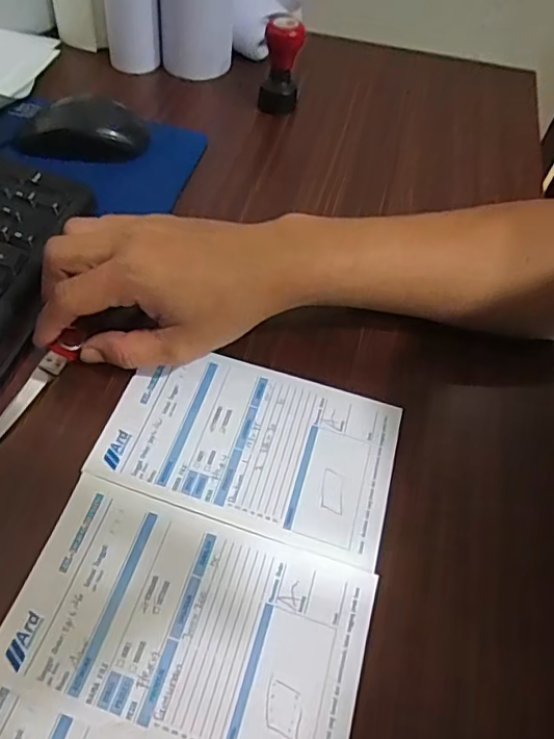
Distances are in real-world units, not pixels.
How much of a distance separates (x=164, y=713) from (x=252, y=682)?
41mm

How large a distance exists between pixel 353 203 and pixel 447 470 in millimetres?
503

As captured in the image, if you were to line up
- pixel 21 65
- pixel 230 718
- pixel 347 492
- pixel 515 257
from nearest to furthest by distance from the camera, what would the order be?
pixel 230 718, pixel 347 492, pixel 515 257, pixel 21 65

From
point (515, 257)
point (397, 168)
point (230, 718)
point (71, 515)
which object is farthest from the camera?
point (397, 168)

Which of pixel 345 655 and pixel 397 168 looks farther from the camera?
pixel 397 168

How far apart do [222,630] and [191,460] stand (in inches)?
3.55

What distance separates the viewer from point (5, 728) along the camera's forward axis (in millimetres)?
241

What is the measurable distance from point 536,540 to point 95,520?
32.8cm

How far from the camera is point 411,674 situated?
450mm

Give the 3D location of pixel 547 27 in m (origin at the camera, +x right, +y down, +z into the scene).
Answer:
(0.467, -0.594, 1.043)

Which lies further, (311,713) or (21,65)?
(21,65)

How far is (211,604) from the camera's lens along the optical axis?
283mm

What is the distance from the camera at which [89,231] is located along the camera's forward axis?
31.7 centimetres

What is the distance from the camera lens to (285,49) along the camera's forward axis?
0.50 m

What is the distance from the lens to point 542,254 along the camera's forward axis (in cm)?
36.7

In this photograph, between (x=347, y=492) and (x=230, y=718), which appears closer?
(x=230, y=718)

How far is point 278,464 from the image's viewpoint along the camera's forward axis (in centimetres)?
33.1

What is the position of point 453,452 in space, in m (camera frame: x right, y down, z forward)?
(0.129, 0.061, 0.444)

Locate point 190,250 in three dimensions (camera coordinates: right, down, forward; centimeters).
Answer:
(-4.8, -6.6, 31.7)

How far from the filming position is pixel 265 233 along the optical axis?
0.34 m

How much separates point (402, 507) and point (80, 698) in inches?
11.08

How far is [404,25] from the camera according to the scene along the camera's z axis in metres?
1.04

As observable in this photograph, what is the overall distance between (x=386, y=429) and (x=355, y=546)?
0.251 ft
